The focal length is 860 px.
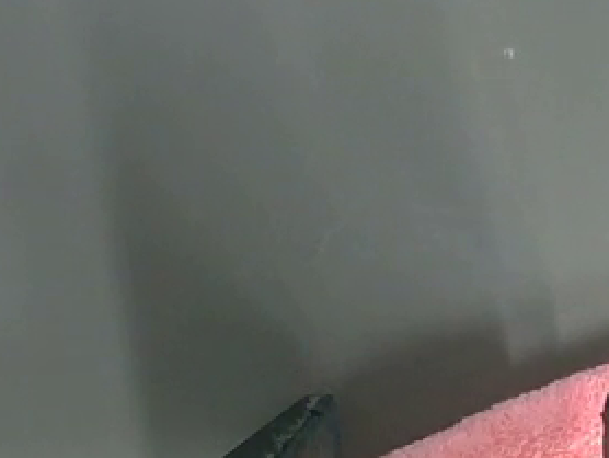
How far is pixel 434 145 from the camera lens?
0.149 metres

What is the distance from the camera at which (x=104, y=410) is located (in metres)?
0.140

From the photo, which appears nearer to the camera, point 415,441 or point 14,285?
point 14,285

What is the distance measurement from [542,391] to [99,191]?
8.8cm

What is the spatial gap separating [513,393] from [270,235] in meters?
0.058

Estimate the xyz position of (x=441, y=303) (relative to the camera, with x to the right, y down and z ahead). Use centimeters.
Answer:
(2.4, 1.4, 15.3)

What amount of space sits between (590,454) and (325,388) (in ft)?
0.182

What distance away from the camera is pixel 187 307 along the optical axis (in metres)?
0.141

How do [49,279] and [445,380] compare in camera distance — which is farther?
[445,380]

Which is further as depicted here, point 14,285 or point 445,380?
point 445,380

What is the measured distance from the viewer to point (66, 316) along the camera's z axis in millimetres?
136

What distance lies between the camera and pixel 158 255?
139mm

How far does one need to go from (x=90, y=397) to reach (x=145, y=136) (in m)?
0.042

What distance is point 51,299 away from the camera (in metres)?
0.135

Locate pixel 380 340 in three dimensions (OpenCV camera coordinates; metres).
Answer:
(0.013, 0.020, 0.151)

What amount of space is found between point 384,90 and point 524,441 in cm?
7.0

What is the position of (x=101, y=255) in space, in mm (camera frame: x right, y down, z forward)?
(-31, 5, 136)

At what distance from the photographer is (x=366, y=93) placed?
0.144m

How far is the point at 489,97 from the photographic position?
0.150 meters

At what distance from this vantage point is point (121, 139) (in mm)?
135

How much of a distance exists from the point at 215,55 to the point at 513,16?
5.2 centimetres
